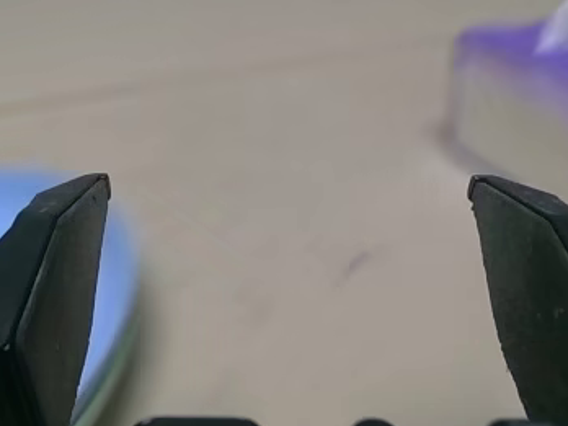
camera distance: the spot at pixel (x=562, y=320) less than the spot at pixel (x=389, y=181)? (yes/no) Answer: Yes.
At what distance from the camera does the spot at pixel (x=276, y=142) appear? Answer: 0.386 m.
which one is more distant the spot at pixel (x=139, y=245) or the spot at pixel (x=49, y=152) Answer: The spot at pixel (x=49, y=152).
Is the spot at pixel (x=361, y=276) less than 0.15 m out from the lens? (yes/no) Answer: No.
